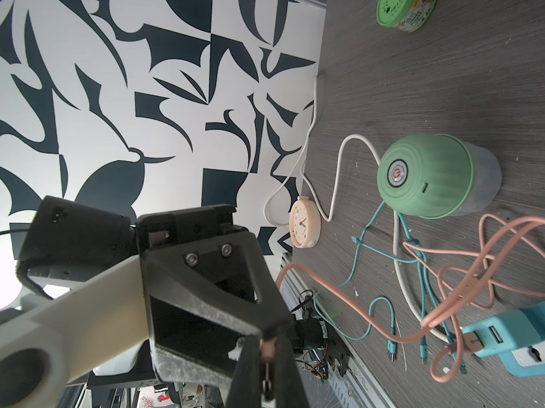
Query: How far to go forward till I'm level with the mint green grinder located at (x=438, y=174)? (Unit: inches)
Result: Around 6.5 in
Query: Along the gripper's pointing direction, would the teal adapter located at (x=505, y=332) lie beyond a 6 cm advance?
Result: Yes
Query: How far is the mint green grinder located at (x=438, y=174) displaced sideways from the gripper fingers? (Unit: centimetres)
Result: 15.0 cm to the right
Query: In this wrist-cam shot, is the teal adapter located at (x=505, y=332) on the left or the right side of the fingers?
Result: Right
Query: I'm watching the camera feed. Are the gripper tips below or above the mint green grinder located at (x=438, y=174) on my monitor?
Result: Below
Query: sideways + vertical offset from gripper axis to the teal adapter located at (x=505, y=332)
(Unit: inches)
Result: 7.2 in to the right, 3.5 in down
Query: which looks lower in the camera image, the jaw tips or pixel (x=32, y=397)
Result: Pixel (x=32, y=397)
